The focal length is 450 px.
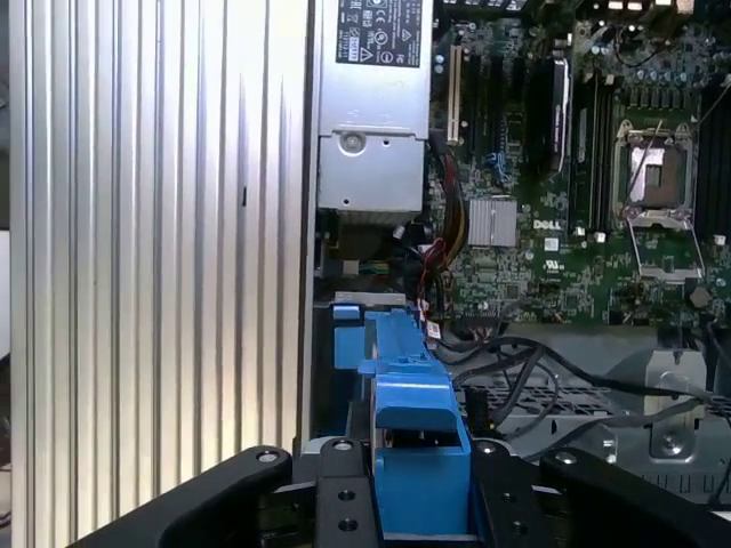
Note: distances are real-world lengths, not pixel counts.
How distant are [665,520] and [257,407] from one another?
0.413 metres

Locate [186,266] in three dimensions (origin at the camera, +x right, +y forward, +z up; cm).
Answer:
(-17.7, 44.9, 1.4)

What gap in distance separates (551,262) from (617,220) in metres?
0.075

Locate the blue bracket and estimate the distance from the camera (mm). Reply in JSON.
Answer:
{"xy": [418, 421], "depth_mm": 109}

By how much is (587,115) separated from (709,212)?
0.154 metres

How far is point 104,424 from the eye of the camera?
44.7cm

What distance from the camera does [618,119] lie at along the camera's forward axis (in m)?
0.429

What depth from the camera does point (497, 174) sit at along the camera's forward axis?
42.8 centimetres

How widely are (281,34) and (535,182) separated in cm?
28.8

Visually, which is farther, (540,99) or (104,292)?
(104,292)

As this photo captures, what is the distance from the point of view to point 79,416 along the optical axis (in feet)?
1.466

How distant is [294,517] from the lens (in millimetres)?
103

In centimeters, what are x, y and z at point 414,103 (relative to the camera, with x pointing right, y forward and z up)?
(3.0, 27.6, 10.9)

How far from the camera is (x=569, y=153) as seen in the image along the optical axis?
42.6 centimetres

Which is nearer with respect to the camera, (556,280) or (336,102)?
(336,102)

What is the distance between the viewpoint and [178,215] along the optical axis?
450 millimetres

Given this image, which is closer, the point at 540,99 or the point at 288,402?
the point at 540,99

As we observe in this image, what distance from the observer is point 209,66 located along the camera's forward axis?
1.444 ft
